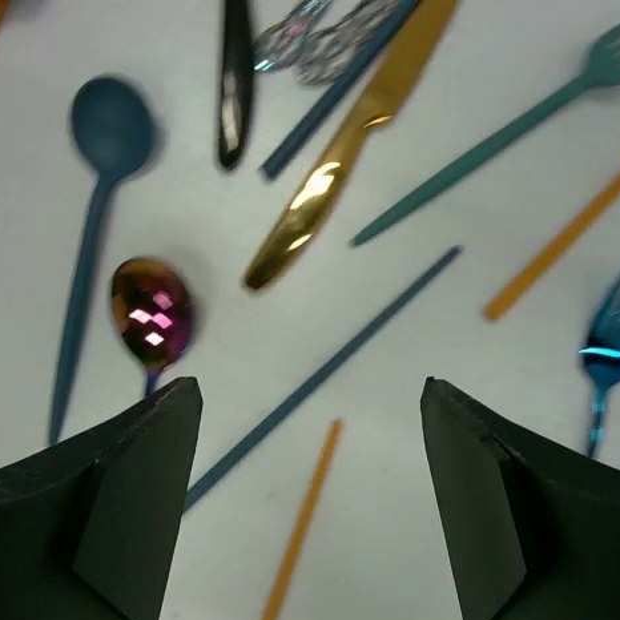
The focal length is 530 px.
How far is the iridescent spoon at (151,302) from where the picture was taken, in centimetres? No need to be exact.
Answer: 22
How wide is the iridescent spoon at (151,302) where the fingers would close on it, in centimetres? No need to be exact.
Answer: 3
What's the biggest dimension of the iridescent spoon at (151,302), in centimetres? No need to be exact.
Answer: 5
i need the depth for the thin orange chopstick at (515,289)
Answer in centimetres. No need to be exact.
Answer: 24
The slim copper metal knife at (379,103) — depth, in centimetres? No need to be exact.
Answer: 24
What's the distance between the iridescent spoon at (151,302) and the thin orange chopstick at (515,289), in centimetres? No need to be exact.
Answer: 16
